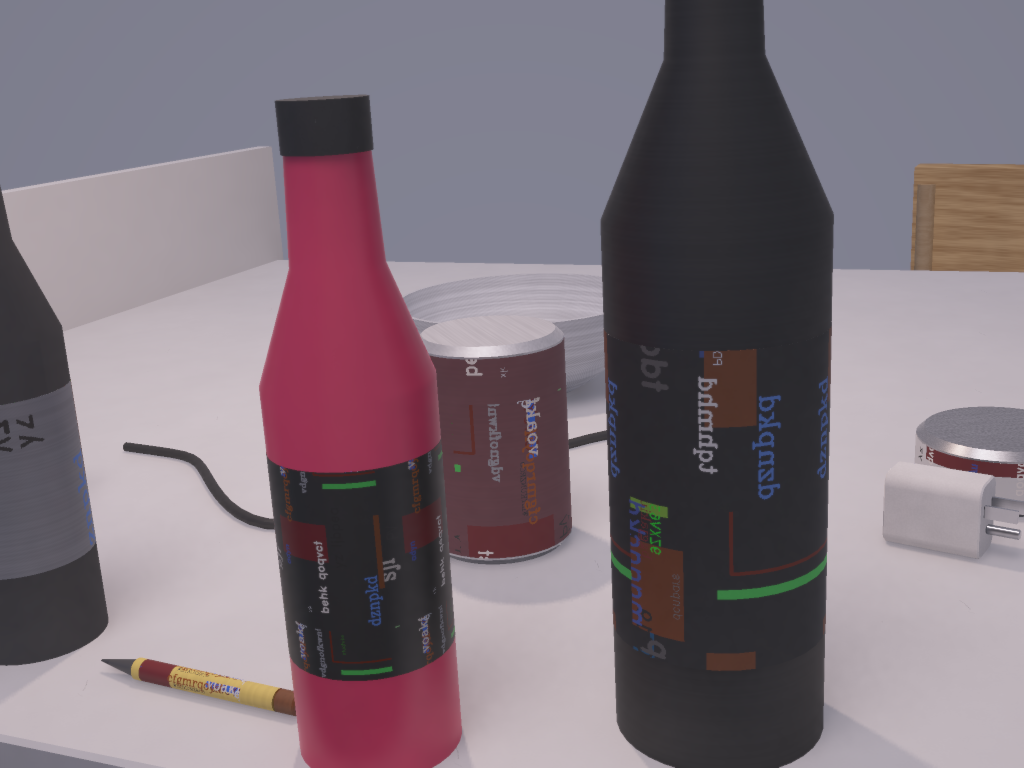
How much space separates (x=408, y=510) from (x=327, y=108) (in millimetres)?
131

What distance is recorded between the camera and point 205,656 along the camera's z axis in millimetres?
511

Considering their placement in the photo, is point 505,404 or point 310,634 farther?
point 505,404

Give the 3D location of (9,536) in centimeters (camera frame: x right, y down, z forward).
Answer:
(-20.9, 6.3, 49.7)

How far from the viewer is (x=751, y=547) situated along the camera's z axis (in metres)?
0.387

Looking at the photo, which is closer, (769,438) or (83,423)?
(769,438)

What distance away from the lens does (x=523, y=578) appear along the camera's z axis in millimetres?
569

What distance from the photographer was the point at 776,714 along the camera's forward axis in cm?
40.6

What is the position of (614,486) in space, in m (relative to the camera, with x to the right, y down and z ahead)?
(0.035, 0.035, 0.411)

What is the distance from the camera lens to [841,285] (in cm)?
117.7

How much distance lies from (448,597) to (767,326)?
14.7 cm

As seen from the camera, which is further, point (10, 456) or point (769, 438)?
point (10, 456)

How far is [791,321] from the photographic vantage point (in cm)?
37.1

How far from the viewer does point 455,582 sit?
569 millimetres

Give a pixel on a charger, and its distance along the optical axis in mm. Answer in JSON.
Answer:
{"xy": [945, 509], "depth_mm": 562}

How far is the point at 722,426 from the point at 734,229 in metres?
0.062

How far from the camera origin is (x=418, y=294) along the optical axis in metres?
0.915

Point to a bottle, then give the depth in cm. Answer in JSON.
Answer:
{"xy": [355, 467], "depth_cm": 38.4}

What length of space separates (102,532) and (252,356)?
0.384 meters
